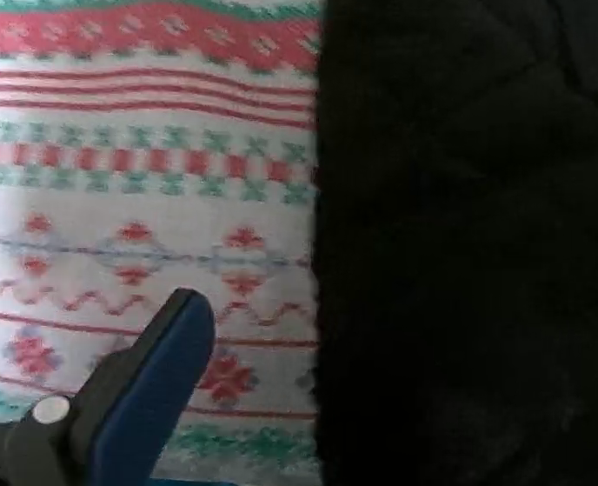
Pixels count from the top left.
<question>Let me know the depth of point (x=54, y=143). Report lengths in cm. Just the number.</question>
<answer>14.4</answer>
<question>Give the depth of point (x=405, y=8) relative to the camera. Report lengths in cm. Just the number.</question>
<answer>14.3</answer>
<question>How far does point (x=409, y=295) lie from the point of view of this shot? Report lengths in cm. Just the number.</question>
<answer>13.6</answer>
<question>how far away is point (x=514, y=18) from the camera in this shot
Report lengths in cm. Just the number.</question>
<answer>13.8</answer>
<question>I want to know how far point (x=561, y=183) is from the camera. Report lengths in cm. Just the number.</question>
<answer>13.2</answer>
